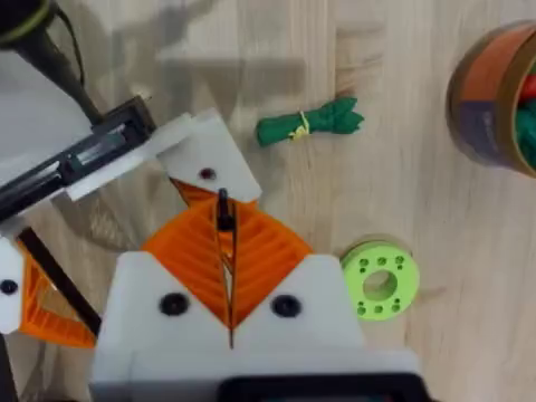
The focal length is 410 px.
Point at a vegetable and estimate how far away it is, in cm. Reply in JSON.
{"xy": [310, 123], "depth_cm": 37.8}
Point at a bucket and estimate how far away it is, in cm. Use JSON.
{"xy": [482, 91], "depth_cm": 34.2}
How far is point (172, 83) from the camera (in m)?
0.379
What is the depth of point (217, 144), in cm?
21.6
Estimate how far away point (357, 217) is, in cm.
43.1
